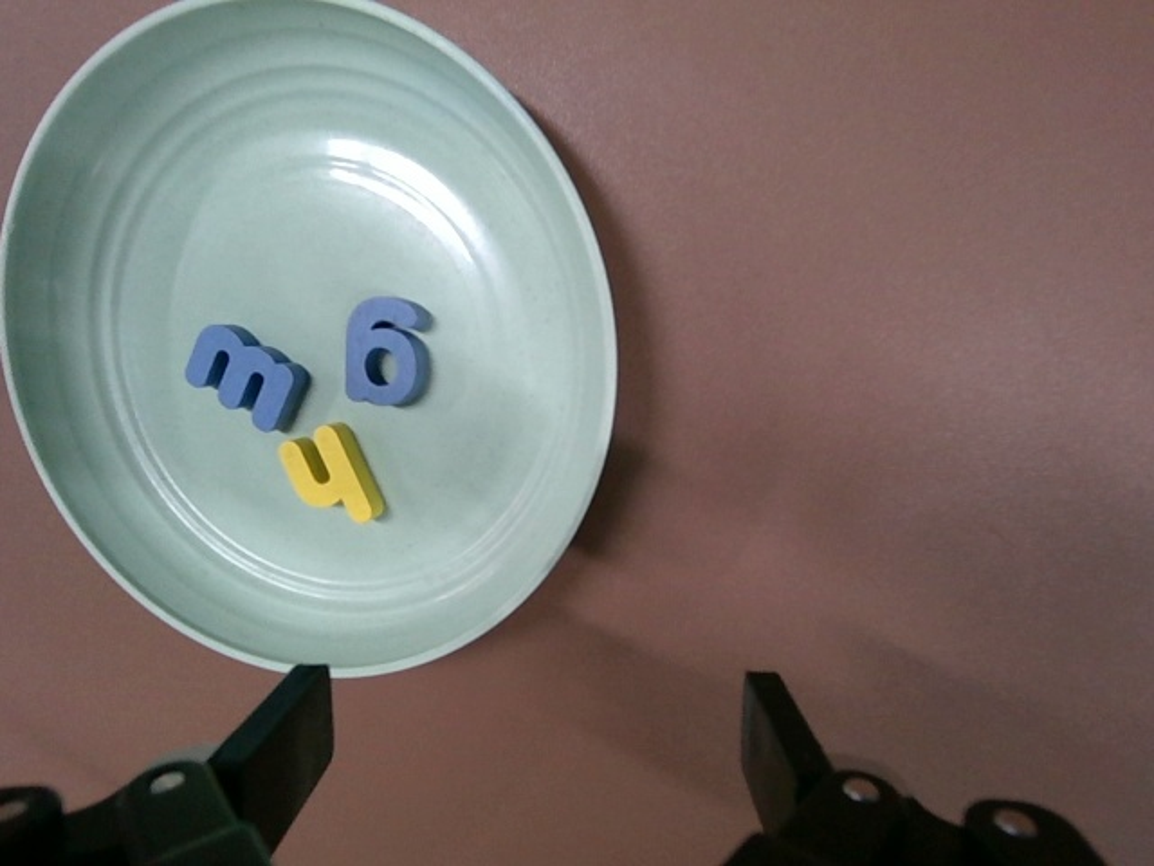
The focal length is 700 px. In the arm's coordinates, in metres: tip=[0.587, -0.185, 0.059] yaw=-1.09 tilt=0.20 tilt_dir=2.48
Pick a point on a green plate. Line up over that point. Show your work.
Green plate: pixel (262, 166)
Where the gripper would land: (587, 598)
Error right in the picture ≈ -0.101 m
Error up in the picture ≈ 0.138 m
Picture right, in the arm's axes = (cos(yaw), sin(yaw)) = (cos(-1.09), sin(-1.09)) = (0.462, -0.887)
Picture up, in the arm's axes = (-sin(yaw), cos(yaw)) = (0.887, 0.462)
Move = error right × picture right + error up × picture up = -0.101 × (0.462, -0.887) + 0.138 × (0.887, 0.462) = (0.076, 0.153) m
New position = tip + move = (0.587, -0.185) + (0.076, 0.153) = (0.663, -0.032) m
Distance to move = √(0.076² + 0.153²) = 0.171 m
Already lined up (within 0.02 m)? 0.171 ≥ 0.02, so no
